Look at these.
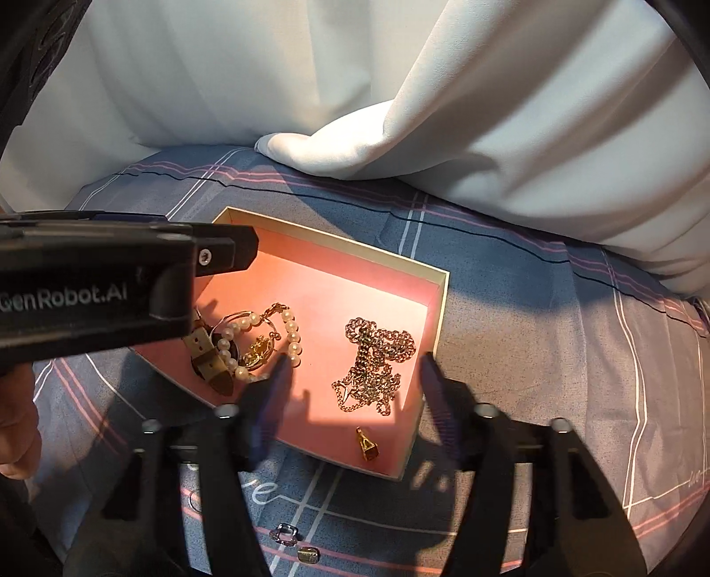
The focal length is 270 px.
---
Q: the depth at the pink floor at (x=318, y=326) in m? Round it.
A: The camera sees the pink floor at (x=318, y=326) at a depth of 0.21m.
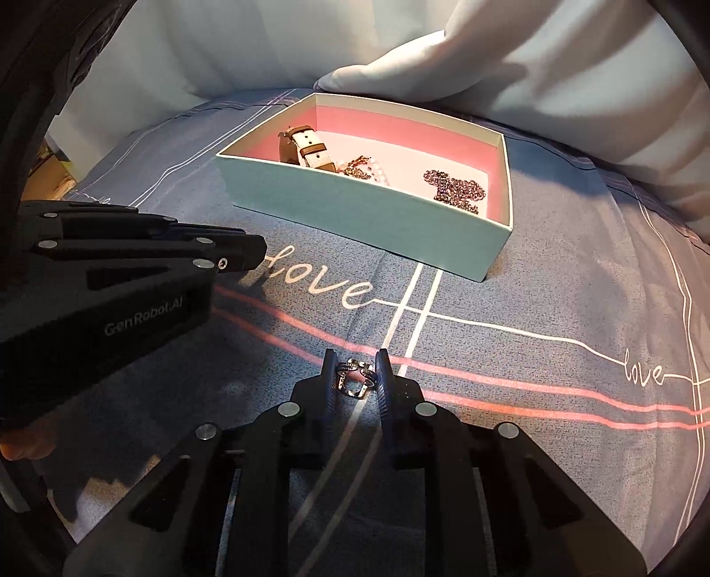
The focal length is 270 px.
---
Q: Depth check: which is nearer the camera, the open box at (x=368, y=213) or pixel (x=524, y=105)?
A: Between the open box at (x=368, y=213) and pixel (x=524, y=105), the one more in the foreground is the open box at (x=368, y=213).
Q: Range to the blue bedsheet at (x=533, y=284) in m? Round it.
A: The camera's distance to the blue bedsheet at (x=533, y=284) comes out to 0.15m.
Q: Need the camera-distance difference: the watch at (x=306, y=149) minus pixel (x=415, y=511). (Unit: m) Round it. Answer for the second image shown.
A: Compared with pixel (x=415, y=511), the watch at (x=306, y=149) is farther from the lens by 0.07m.
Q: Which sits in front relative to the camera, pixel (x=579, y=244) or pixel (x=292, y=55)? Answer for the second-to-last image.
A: Comparing how far pixel (x=579, y=244) and pixel (x=292, y=55) are from the camera, the nearer is pixel (x=292, y=55).
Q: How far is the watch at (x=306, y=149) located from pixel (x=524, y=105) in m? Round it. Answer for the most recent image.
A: Going straight from the watch at (x=306, y=149) to pixel (x=524, y=105) covers 0.27m.
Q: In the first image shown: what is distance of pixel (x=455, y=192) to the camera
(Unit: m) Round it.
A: Pixel (x=455, y=192) appears at a camera distance of 0.27m.
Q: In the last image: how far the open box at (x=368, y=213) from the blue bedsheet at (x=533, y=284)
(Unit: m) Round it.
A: As the crow flies, the open box at (x=368, y=213) to the blue bedsheet at (x=533, y=284) is 0.12m.
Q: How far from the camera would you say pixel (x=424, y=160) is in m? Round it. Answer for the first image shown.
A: The distance between the lens and pixel (x=424, y=160) is 0.23m.
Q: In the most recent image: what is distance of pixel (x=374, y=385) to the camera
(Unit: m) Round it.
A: The z-distance from the camera to pixel (x=374, y=385) is 0.12m.
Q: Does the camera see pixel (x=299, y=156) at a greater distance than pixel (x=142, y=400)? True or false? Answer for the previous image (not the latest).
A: true
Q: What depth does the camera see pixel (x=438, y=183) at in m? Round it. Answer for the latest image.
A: From the lens, pixel (x=438, y=183) is about 0.22m away.
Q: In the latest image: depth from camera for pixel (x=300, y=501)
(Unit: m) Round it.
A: Pixel (x=300, y=501) appears at a camera distance of 0.09m.
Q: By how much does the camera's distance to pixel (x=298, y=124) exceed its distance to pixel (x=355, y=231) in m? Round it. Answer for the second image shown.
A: The distance from the camera to pixel (x=298, y=124) minus the distance to pixel (x=355, y=231) comes out to 0.06m.
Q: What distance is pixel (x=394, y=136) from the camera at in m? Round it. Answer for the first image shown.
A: From where the picture was taken, pixel (x=394, y=136) is about 0.15m away.
